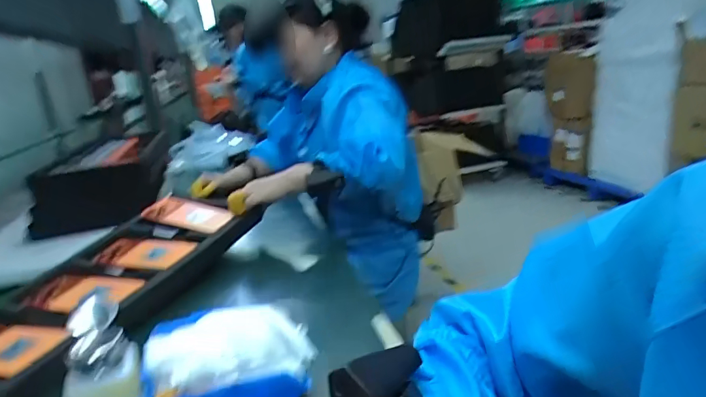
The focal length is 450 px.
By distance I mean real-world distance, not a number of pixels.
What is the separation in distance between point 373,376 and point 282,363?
0.140m

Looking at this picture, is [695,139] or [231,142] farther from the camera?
[695,139]

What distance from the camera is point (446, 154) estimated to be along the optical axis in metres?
1.524

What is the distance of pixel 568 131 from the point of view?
2198 millimetres

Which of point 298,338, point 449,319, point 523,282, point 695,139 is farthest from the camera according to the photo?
point 695,139

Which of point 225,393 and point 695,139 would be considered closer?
point 225,393

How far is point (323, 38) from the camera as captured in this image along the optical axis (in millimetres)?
943

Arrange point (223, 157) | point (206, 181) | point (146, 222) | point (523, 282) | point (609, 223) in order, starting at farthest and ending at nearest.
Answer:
point (223, 157) → point (206, 181) → point (146, 222) → point (523, 282) → point (609, 223)

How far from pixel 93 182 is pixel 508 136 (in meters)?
2.212

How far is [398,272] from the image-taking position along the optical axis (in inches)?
44.30

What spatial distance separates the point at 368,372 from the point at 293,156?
0.896 metres

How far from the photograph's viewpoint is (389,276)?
112.0 cm

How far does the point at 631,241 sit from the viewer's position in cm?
25.3

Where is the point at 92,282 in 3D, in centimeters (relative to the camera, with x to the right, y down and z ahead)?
(-35.6, 11.5, 60.9)

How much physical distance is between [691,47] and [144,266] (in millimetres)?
1875

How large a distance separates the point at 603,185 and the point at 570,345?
2433mm

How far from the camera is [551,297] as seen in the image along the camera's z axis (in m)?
0.303

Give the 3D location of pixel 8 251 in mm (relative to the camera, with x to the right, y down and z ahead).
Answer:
(-606, 94, 786)

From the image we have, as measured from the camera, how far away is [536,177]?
249.4cm

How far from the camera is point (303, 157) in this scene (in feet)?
3.614

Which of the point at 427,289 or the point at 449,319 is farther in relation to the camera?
the point at 427,289

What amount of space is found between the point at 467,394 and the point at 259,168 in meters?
0.918

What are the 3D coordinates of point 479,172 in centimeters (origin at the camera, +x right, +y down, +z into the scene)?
(73.9, -15.1, 260.8)
